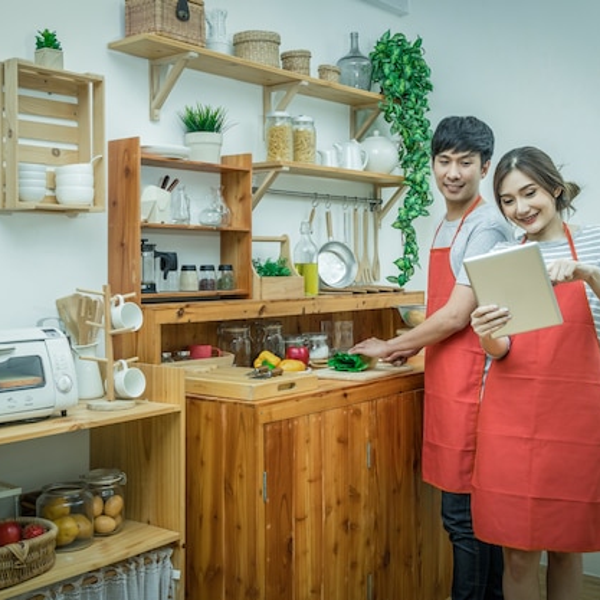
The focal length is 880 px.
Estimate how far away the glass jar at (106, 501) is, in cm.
262.7
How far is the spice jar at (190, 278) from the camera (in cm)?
303.3
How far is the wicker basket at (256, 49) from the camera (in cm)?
327.6
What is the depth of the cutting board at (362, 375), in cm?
309.0
